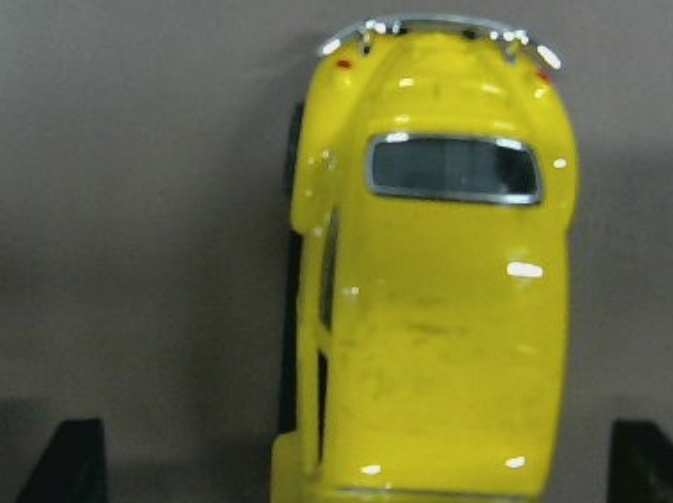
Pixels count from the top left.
Can you tell me how I should move the hand, sideways, vertically and forward or back, to get to the yellow beetle car?
A. 0.010 metres to the right / 0.059 metres up / 0.028 metres back B. 0.010 metres to the right / 0.059 metres down / 0.028 metres back
A.
